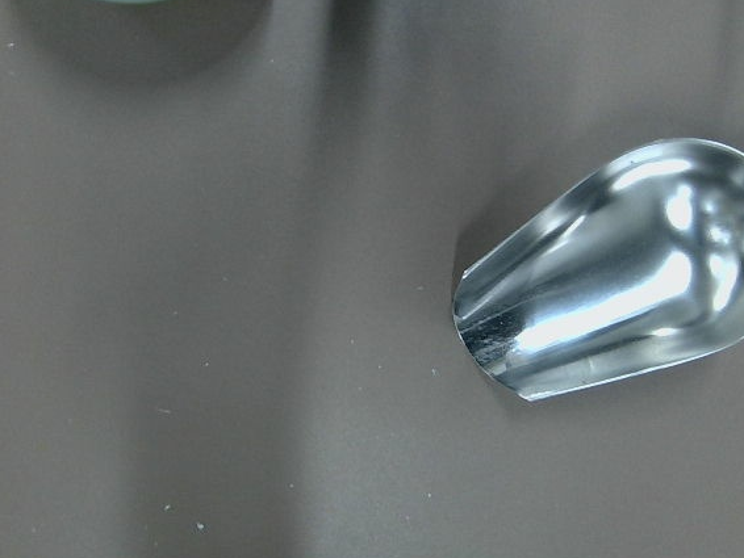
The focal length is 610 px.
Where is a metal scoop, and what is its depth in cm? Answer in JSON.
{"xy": [638, 275], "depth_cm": 28.3}
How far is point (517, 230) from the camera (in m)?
0.303
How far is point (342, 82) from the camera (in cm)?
30.1
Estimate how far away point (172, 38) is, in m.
0.301
